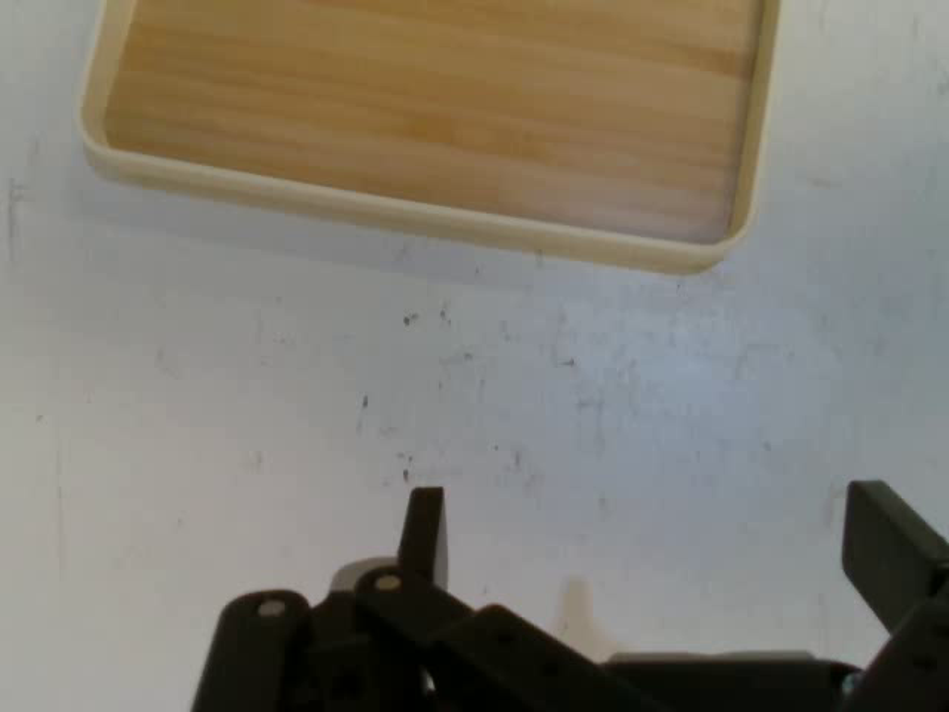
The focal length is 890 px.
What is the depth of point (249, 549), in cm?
37.1
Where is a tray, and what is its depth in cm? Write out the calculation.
Position in the image: (432, 106)
Endpoints: (85, 136), (762, 136)
Size in pixels = 762 - 85 = 677 px
Physical size ~ 28.9 cm
Distance = focal length * physical size / size in pixels = 890 * 28.9 / 677 = 38.0 cm
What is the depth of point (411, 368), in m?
0.38
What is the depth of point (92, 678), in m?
0.37
